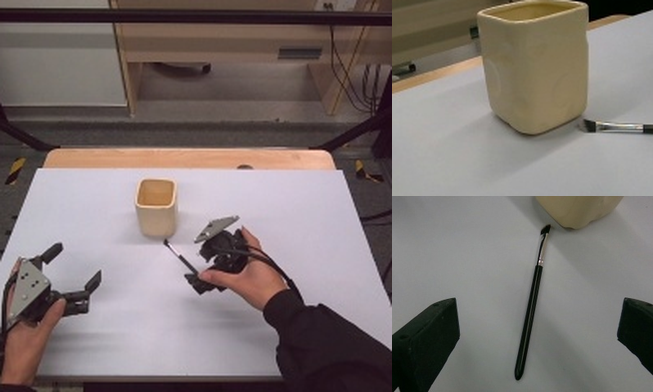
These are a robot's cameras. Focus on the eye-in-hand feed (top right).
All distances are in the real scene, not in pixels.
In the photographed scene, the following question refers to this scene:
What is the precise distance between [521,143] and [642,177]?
0.336ft

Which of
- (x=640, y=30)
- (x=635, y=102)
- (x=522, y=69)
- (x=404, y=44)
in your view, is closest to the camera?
(x=522, y=69)

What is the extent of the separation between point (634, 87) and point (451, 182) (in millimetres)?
235

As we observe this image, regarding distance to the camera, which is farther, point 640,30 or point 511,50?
point 640,30

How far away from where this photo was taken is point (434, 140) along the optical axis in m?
0.29

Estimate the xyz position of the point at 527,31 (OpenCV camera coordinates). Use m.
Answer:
(0.004, -0.051, 0.235)

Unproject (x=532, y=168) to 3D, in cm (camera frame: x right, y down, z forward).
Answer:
(0.7, 5.7, 24.8)

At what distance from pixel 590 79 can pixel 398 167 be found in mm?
250

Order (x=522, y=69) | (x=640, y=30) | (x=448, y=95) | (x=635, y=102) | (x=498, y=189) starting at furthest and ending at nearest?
1. (x=640, y=30)
2. (x=448, y=95)
3. (x=635, y=102)
4. (x=522, y=69)
5. (x=498, y=189)

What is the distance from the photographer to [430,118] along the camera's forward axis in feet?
1.09

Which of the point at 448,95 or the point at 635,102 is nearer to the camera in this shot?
the point at 635,102

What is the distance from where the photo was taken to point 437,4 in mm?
1419

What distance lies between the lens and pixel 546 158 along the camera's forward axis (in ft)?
0.85

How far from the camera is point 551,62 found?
0.26m

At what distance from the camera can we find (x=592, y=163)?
0.25 m

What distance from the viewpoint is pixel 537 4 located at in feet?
1.02

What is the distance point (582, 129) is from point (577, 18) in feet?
0.34

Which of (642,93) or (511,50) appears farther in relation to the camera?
(642,93)

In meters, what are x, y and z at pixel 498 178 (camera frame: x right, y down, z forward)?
(-0.019, 0.063, 0.239)

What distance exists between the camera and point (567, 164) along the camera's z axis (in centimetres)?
25.0

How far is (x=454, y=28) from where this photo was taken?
1522mm

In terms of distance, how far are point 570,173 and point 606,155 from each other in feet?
0.12

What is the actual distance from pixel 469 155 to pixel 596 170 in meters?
0.11
